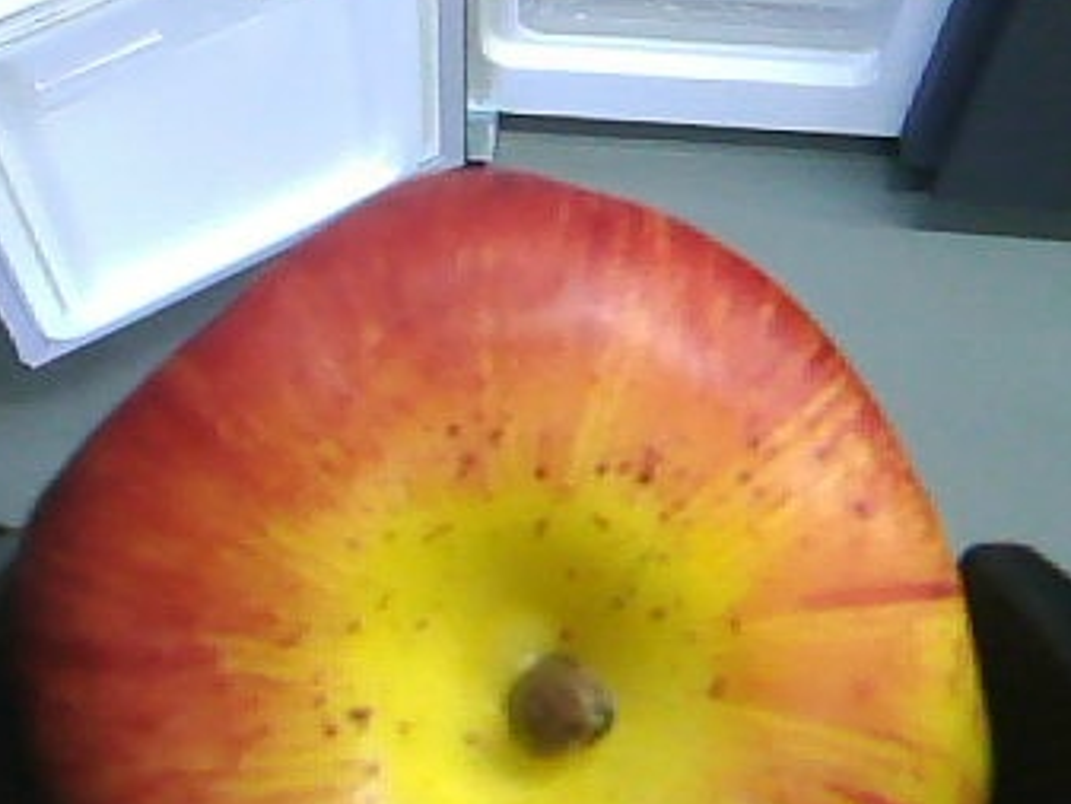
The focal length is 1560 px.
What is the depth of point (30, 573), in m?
0.083
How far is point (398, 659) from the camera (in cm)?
8.1
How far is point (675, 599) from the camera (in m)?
0.084
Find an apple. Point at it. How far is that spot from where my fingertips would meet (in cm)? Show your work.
Where the fingertips would meet: at (514, 648), depth ≈ 12.0 cm
Apple: at (500, 672), depth ≈ 8.1 cm
Forward = object depth - fingertip depth = 8.1 - 12.0 = -3.9 cm
Right of the fingertips ≈ -0.1 cm
Down from the fingertips ≈ -0.9 cm
Total distance = √(forward² + right² + down²) = √((-3.9)² + (-0.1)² + (-0.9)²) = 4.0 cm
